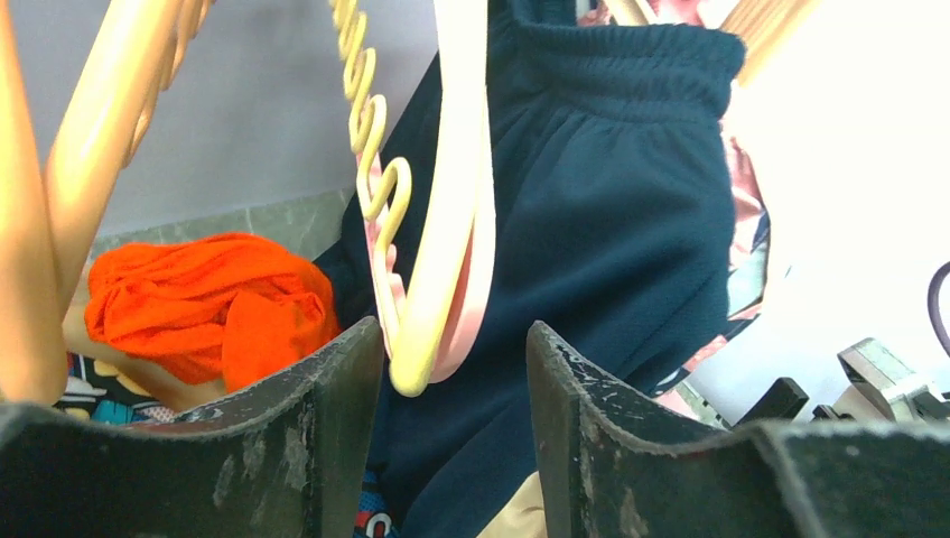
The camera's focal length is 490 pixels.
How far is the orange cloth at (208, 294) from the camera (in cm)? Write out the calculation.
Real size ≈ 13.3 cm
Edge pixels: (203, 240), (218, 377)
Size in the image = √((218 − 203)² + (377 − 240)²) = 138 px
Distance from the camera = focal length × real size ÷ size in the image = 490 × 13.3 ÷ 138 = 47.2 cm
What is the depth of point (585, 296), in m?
0.215
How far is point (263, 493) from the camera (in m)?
0.068
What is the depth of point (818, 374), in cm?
73.5
